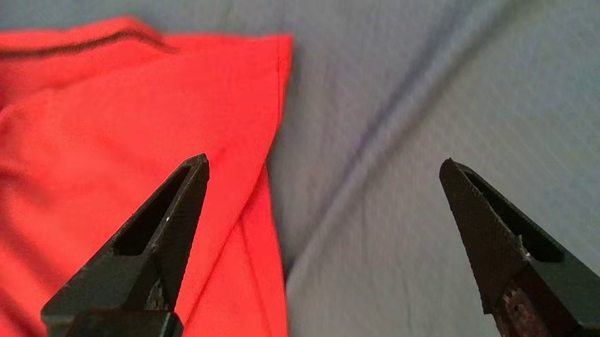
Input: Estimate how far from the lens pixel (590, 47) is.
Output: about 6.1 inches
Input: From this vantage point, how far off is pixel (383, 34)?
Output: about 7.0 inches
Input: Looking at this photo, what's the depth of pixel (581, 86)?
Output: about 6.2 inches
Input: How far back is pixel (41, 40) relative to pixel (397, 20), as seen by the camera?
Output: about 1.3 inches
Input: What distance separates pixel (479, 116) from the camera?
Output: about 6.5 inches
